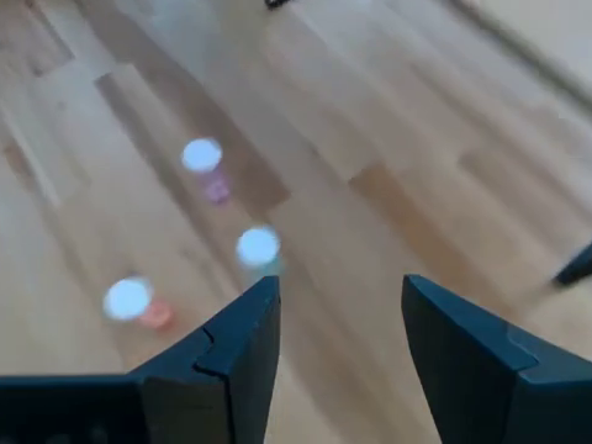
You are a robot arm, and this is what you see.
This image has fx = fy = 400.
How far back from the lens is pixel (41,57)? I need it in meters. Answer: 0.428 m.
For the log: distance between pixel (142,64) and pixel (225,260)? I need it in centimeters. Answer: It's about 23.8 cm.
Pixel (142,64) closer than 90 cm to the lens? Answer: Yes.
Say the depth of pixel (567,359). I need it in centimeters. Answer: Estimated at 6.0 cm.
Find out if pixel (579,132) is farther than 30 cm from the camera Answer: Yes.
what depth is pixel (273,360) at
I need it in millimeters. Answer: Roughly 91 mm.
